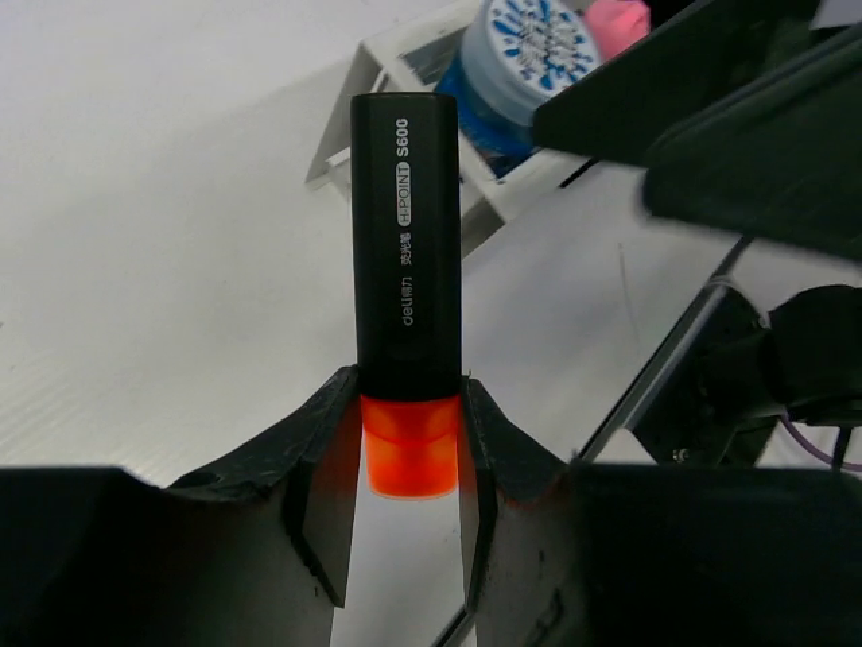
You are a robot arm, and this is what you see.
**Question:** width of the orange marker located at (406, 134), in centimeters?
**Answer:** About 2.5 centimeters

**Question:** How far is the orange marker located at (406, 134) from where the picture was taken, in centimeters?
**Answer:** About 11.7 centimeters

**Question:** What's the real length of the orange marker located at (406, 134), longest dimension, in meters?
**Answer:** About 0.098 meters

